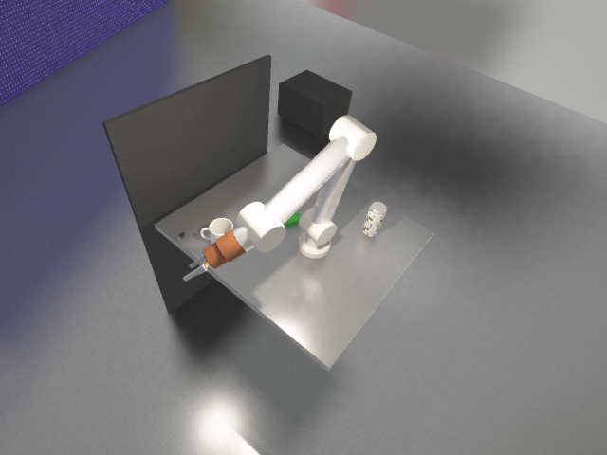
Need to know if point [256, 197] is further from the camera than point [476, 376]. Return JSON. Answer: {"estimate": false}
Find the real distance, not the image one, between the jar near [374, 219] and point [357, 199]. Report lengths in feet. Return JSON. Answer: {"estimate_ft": 0.8}
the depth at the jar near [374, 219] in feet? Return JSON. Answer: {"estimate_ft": 4.8}
